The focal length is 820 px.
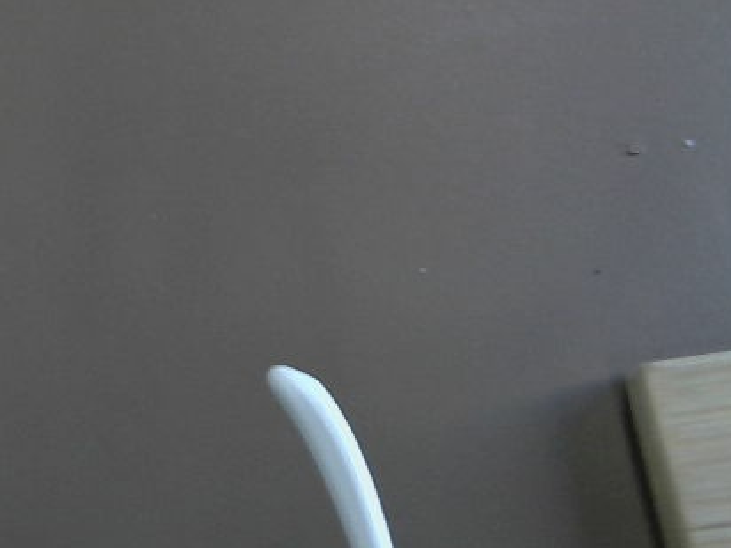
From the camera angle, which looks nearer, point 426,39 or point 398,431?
point 398,431

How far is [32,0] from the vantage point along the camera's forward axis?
0.907ft

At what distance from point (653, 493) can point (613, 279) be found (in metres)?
0.059

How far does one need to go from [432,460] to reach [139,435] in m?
0.084

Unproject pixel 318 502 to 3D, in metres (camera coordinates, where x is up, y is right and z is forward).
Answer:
(-0.063, -0.013, 0.229)

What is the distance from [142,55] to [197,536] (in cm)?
15.3

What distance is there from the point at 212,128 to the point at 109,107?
0.036 meters

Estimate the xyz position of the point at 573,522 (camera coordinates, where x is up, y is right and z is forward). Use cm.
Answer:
(-6.6, 5.5, 22.3)

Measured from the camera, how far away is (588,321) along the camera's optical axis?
23.7cm

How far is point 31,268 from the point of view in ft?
0.827

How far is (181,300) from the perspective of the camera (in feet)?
0.809

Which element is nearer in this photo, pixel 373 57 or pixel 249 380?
pixel 249 380

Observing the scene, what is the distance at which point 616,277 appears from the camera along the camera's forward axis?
0.239m

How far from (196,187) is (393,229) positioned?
0.064 meters

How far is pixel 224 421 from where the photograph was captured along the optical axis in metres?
0.237

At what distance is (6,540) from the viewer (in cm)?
23.3

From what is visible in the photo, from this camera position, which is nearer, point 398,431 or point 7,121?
point 398,431

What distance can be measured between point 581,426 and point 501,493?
0.094ft

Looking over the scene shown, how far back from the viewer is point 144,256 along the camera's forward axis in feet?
0.823

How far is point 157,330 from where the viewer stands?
9.63 inches

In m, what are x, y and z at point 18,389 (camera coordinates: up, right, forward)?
(-0.035, -0.104, 0.243)
